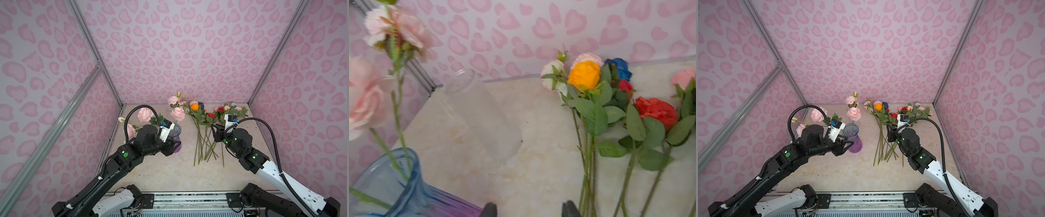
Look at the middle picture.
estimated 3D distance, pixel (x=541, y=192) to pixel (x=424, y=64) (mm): 674
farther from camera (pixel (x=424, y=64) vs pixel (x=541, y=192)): pixel (x=424, y=64)
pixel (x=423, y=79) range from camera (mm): 873
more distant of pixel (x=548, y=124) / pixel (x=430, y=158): pixel (x=430, y=158)
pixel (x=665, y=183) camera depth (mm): 341
